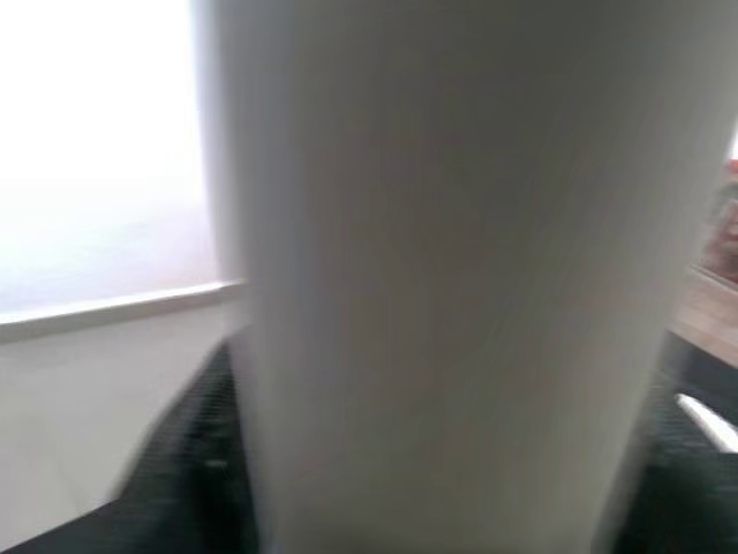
Q: Guess how far pixel column 477, row 376 is from the lens. Use a full sentence.
A: The distance between the camera and pixel column 477, row 376 comes out to 5.4 cm.
Q: What's the camera's distance to pixel column 423, row 62? Use a full sentence.
A: Seen from the camera, pixel column 423, row 62 lies at a depth of 4.1 cm.
Q: Looking at this photo, what's the depth of pixel column 427, row 335? Use a full sentence.
A: The camera sees pixel column 427, row 335 at a depth of 5.2 cm.
Q: What's the length of the vector from pixel column 477, row 376 to pixel column 423, row 62? Reply in plain English.
A: Straight-line distance, pixel column 477, row 376 to pixel column 423, row 62: 3.4 cm.
Q: the depth at pixel column 451, row 367? Use a full sentence.
A: The distance between the camera and pixel column 451, row 367 comes out to 5.3 cm.
Q: depth of pixel column 490, row 79
Use a full sentence.
A: The distance between the lens and pixel column 490, row 79 is 4.1 cm.
Q: Camera-to-pixel column 280, row 31 range? Use a full sentence.
A: From where the picture was taken, pixel column 280, row 31 is about 4.4 cm away.
